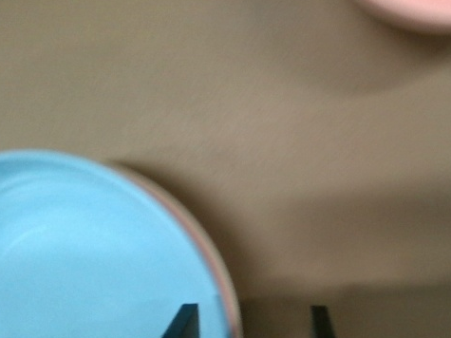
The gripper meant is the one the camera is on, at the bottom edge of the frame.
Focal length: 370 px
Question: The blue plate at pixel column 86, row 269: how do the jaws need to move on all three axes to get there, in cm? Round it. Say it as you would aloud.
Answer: Eleven centimetres left, one centimetre up and six centimetres forward.

